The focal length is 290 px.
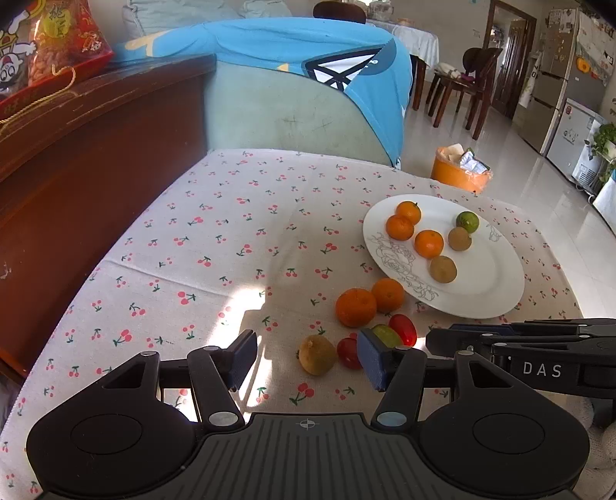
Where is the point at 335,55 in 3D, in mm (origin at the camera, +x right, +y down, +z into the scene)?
(37, -294, 320)

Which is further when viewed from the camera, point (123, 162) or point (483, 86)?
point (483, 86)

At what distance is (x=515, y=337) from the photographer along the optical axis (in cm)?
12.5

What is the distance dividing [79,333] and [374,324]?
263mm

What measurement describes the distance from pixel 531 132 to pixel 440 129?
1.60 meters

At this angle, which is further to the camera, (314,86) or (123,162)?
(314,86)

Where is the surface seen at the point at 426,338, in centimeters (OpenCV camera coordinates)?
(8.2, 5.0, 18.6)

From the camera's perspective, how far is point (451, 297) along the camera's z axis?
0.25 m

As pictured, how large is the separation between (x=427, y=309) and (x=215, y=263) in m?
0.21

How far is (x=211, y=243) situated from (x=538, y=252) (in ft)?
1.48

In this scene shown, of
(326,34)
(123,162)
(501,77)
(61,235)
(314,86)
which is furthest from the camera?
(501,77)

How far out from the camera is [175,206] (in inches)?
12.69

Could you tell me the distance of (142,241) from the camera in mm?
274

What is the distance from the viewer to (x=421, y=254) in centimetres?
29.2

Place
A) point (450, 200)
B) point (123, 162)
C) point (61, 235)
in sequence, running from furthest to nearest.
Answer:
point (450, 200) > point (123, 162) > point (61, 235)

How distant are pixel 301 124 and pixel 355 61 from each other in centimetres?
13.3

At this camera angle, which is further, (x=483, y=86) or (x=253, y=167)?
(x=483, y=86)

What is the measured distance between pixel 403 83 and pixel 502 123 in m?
3.83

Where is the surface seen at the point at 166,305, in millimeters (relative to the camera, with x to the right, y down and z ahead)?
(-124, 34, 226)

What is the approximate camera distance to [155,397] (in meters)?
0.07

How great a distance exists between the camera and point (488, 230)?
332mm

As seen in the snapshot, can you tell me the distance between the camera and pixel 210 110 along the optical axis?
41.2 centimetres

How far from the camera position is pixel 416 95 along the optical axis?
207.9cm
